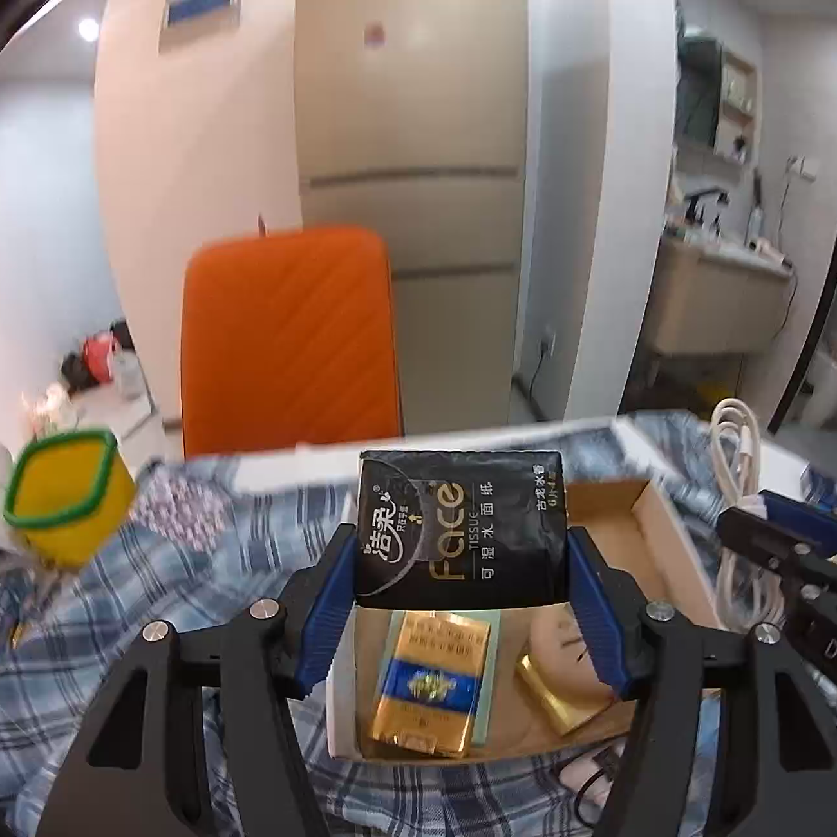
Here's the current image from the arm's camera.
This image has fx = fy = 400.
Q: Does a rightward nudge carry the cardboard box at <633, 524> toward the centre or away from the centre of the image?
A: away from the centre
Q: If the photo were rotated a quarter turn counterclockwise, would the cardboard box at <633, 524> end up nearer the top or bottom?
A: top
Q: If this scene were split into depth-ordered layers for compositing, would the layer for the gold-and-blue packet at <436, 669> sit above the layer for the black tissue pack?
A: no
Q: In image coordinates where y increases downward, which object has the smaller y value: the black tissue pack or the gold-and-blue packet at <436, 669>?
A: the black tissue pack
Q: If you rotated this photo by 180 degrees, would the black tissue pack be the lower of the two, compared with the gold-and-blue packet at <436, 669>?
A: yes
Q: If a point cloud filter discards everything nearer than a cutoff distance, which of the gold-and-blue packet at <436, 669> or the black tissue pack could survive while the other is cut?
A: the gold-and-blue packet
